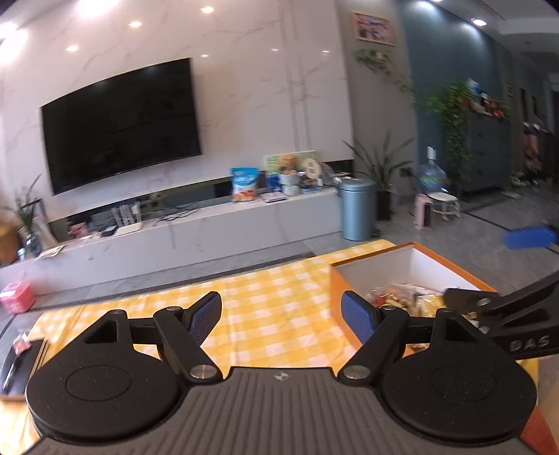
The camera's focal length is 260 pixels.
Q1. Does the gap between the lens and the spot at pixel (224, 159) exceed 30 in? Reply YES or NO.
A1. YES

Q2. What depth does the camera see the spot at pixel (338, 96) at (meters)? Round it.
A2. about 1.79 m

